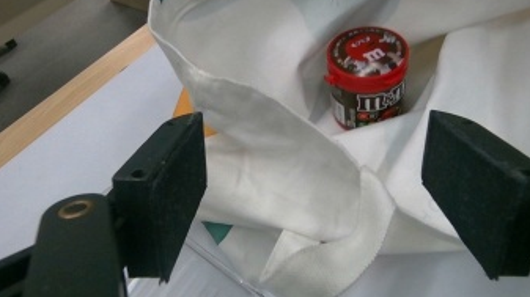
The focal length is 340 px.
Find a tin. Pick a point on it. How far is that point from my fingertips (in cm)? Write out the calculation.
Where the fingertips would meet: at (309, 137), depth ≈ 11.4 cm
Tin: at (368, 49), depth ≈ 26.8 cm
Forward = object depth - fingertip depth = 26.8 - 11.4 = 15.4 cm
Right of the fingertips ≈ 6.0 cm
Down from the fingertips ≈ -5.9 cm
Straight-line distance = √(forward² + right² + down²) = √(15.4² + 6.0² + (-5.9)²) = 17.5 cm
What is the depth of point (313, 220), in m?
0.21
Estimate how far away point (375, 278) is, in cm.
23.1
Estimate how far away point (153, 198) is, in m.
0.07
